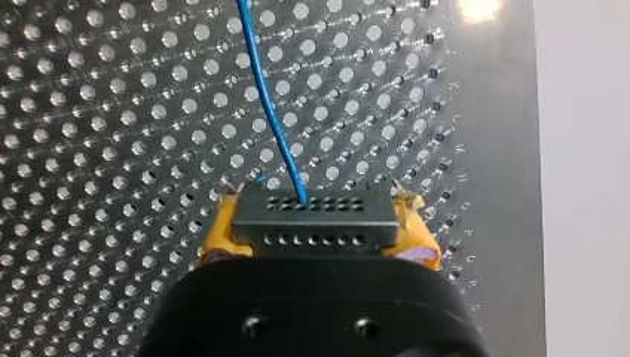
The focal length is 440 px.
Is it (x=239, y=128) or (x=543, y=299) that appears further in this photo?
(x=543, y=299)

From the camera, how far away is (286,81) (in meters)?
0.273

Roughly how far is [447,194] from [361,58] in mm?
106

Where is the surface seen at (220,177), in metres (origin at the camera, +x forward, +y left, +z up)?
(0.295, 0.061, 0.004)

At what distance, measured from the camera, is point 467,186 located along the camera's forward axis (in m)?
0.293

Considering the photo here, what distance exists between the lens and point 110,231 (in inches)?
12.18

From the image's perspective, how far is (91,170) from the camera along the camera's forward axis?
295mm

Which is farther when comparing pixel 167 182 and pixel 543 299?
pixel 543 299

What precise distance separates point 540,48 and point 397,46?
0.088 meters

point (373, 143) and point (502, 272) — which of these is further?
point (502, 272)

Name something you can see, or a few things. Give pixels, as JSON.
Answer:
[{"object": "blue cable", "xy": [271, 112]}, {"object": "connector", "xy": [311, 220]}]

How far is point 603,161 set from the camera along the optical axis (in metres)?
0.299

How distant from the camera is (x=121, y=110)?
0.281m

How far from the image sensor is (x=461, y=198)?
29.6 centimetres

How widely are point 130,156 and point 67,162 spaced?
4.2 cm

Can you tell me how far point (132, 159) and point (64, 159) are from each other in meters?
0.045

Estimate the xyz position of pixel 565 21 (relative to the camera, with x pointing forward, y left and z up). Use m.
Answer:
(0.268, -0.151, 0.097)

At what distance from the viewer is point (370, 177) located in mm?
292
